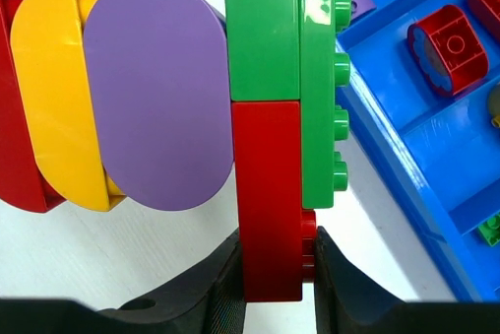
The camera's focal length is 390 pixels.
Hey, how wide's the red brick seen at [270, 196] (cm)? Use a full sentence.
A gripper closing on the red brick seen at [270, 196] needs an opening of about 1.9 centimetres.
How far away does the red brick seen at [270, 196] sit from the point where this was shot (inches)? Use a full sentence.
The red brick seen at [270, 196] lies at roughly 4.5 inches from the camera.
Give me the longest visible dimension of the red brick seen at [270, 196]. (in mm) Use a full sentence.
The overall length of the red brick seen at [270, 196] works out to 63 millimetres.
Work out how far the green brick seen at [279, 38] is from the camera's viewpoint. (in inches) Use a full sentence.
The camera sees the green brick seen at [279, 38] at a depth of 4.0 inches.
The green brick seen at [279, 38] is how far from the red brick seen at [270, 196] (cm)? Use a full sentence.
The straight-line distance between the red brick seen at [270, 196] and the green brick seen at [279, 38] is 4.3 centimetres.
